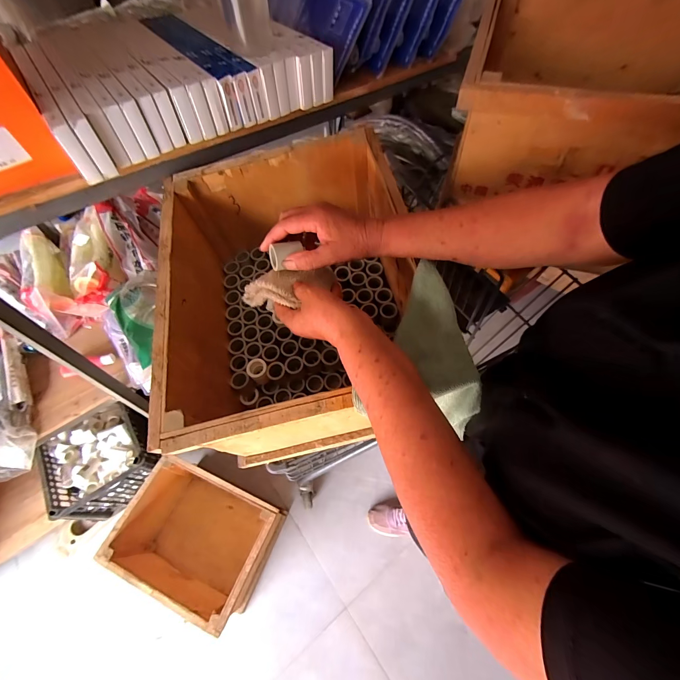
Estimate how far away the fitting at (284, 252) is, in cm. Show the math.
Endpoints: (268, 250), (303, 250)
Actual span ≈ 4.3 cm
Span in the image = 303 - 268 = 35 px
Focal length ≈ 310 px
Distance = focal length * actual span / span in the image = 310 * 4.3 / 35 = 38.1 cm
